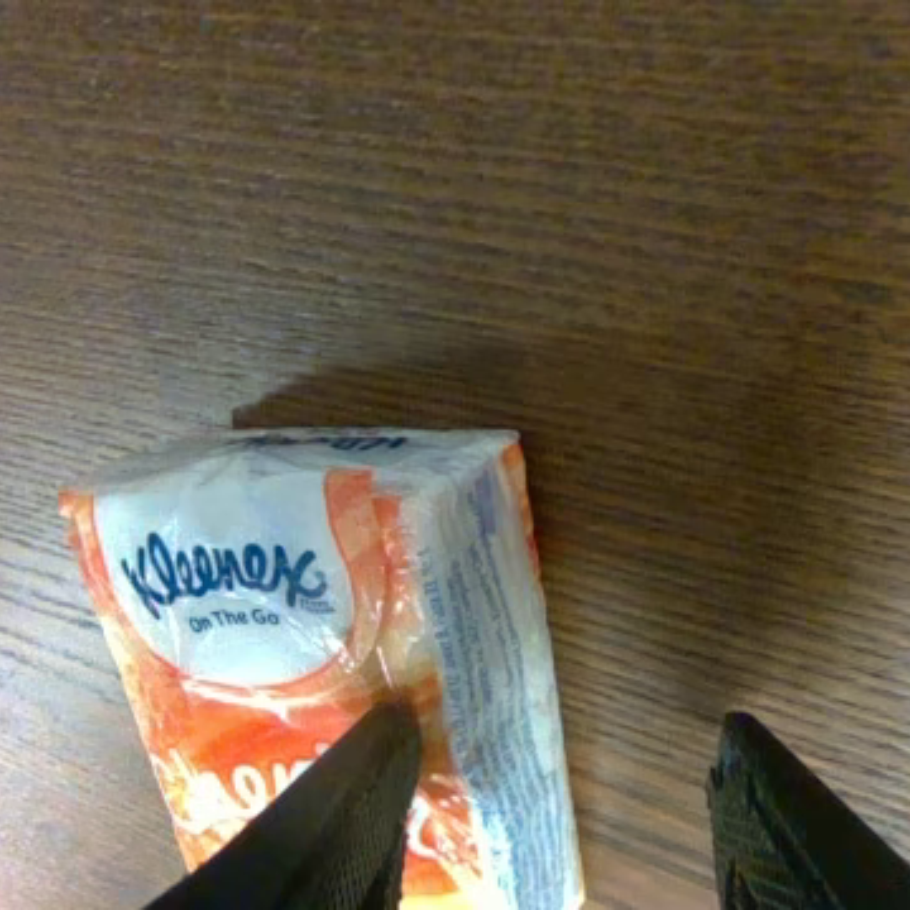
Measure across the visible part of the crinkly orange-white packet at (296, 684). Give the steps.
Real size ~ 5.1 cm
Edges: (132, 707), (550, 650)
Size in the image = sqrt((550 - 132)**2 + (707 - 650)**2) = 422 px
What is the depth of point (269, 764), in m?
0.093
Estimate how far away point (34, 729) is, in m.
0.168
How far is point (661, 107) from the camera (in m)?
0.082
